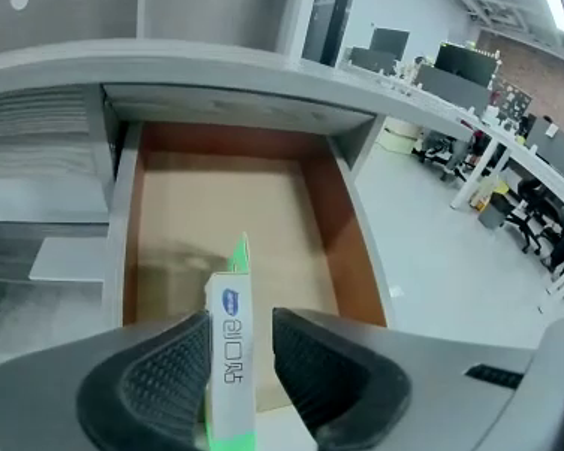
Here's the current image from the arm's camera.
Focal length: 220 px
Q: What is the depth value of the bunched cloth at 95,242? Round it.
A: I can't see the bunched cloth here.
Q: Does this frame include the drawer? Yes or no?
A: yes
